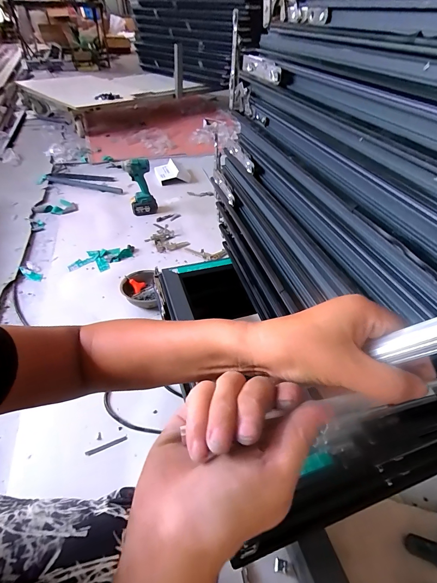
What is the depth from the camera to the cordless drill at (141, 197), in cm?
145.3
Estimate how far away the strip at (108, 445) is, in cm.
72.7
